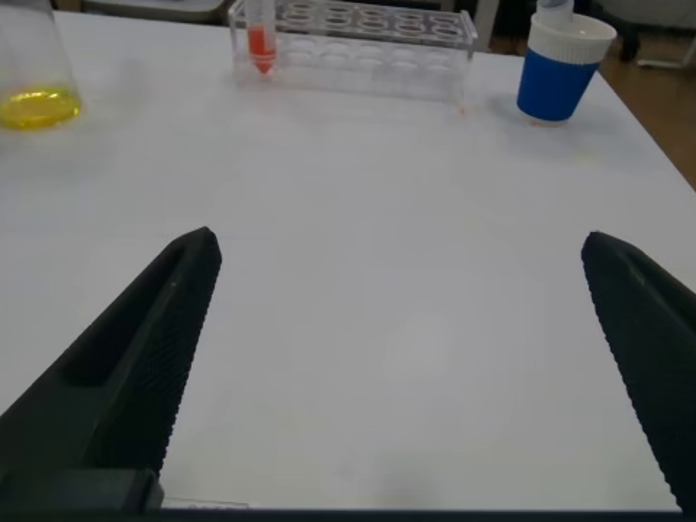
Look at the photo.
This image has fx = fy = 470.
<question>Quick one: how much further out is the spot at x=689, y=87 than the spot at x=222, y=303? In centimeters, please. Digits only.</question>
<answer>219.5</answer>
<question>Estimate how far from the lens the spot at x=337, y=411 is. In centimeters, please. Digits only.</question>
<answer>24.2</answer>
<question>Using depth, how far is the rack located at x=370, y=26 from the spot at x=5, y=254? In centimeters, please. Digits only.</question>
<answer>36.8</answer>
